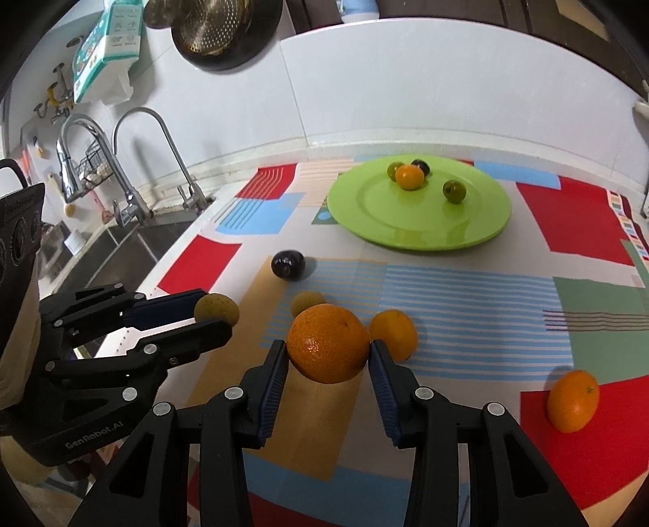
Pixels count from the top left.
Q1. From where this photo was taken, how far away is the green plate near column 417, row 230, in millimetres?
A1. about 234 millimetres

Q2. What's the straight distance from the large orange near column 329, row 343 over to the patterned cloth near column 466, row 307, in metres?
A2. about 0.128 metres

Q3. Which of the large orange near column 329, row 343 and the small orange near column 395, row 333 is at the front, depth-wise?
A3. the large orange

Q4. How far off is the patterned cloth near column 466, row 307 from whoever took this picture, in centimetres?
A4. about 17.2 centimetres

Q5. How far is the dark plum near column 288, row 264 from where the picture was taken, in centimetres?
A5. about 21.8 centimetres

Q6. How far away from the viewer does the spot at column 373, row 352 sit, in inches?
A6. about 4.2 inches

